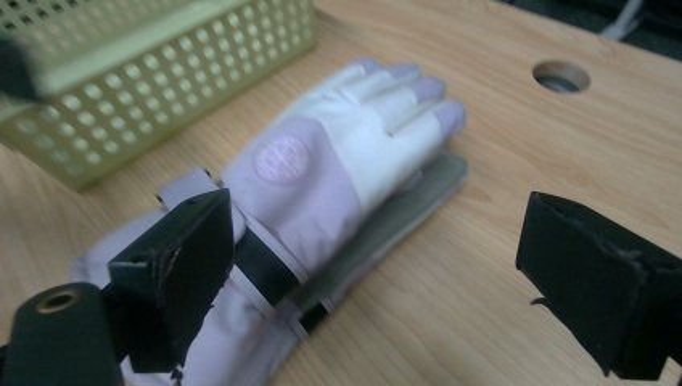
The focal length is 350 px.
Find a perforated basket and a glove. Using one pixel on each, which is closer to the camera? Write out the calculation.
Perforated basket: at (143, 60), depth ≈ 25.3 cm
Glove: at (345, 148), depth ≈ 19.5 cm
Comparison: 19.5 < 25.3
Closer: glove
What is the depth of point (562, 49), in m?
0.350
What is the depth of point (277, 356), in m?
0.182
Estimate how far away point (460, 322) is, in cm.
20.5
